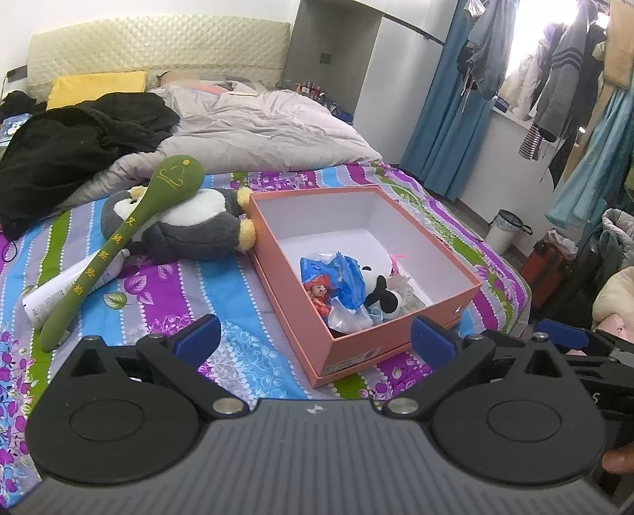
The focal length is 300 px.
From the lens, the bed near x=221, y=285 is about 50.6 cm away.
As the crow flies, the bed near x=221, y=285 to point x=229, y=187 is 34.2 cm.
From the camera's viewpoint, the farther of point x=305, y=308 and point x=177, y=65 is point x=177, y=65.
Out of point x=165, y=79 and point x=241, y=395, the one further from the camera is point x=165, y=79.
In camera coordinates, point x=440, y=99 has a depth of 211.0 cm.
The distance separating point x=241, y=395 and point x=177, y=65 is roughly 192.1 cm.
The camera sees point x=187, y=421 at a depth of 5.1 cm.
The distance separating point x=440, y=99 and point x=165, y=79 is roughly 208.9 cm.
